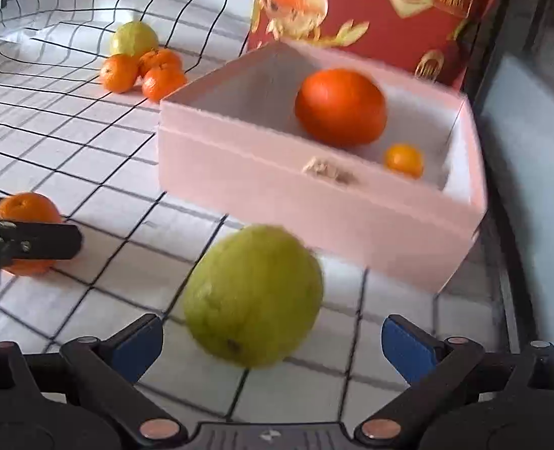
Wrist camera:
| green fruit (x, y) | 254,296 |
